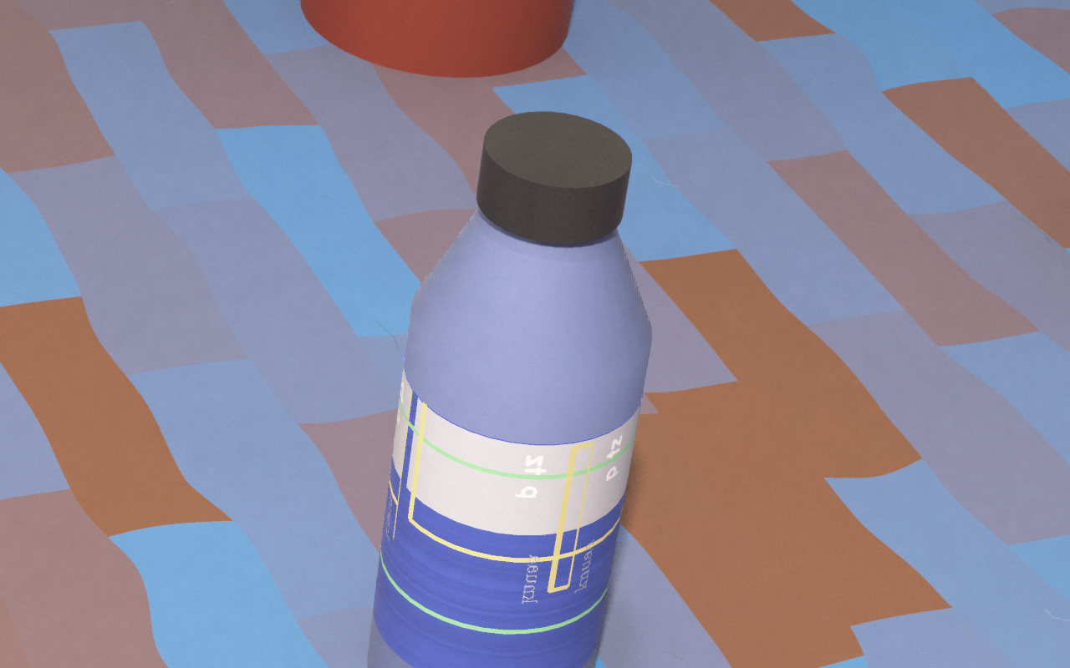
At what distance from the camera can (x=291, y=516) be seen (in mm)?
731

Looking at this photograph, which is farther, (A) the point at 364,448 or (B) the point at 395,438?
(A) the point at 364,448

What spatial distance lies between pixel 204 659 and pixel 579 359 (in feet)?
0.40

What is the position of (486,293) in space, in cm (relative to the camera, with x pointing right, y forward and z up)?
(-1.0, 62.0, 0.8)

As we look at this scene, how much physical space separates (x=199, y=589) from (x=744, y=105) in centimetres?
29.3

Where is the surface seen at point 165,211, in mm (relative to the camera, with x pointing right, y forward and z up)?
(-100, 836, 33)

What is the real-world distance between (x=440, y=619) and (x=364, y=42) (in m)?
0.30

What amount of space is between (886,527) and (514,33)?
0.756 feet

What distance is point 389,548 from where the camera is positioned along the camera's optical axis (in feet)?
2.17

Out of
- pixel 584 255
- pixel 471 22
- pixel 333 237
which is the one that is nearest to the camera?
pixel 584 255

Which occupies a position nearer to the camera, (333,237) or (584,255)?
(584,255)

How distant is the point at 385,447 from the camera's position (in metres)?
0.76

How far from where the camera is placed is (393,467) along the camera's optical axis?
0.66 metres

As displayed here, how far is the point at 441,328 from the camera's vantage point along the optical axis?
626mm

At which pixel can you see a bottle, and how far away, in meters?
[517, 414], 0.624 meters

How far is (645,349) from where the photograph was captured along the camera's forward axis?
63.6 centimetres

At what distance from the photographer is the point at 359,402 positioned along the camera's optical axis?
2.536 feet

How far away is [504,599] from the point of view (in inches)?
25.58
